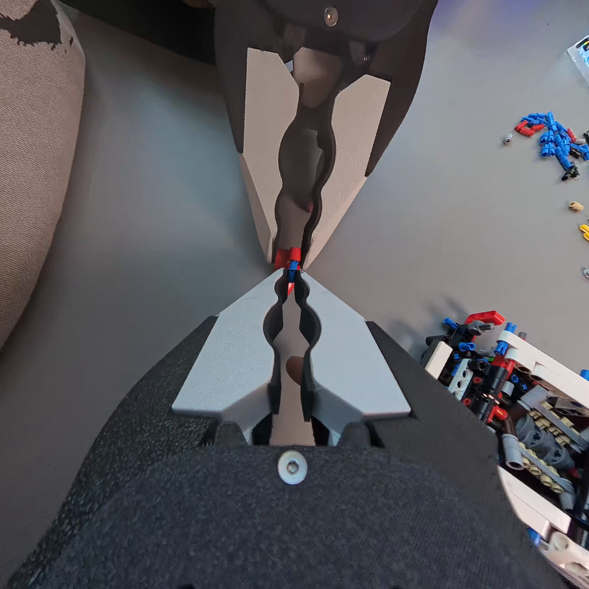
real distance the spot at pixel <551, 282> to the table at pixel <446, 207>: 114 mm
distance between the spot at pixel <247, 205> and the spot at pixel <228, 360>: 134 mm
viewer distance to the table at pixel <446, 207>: 214 mm
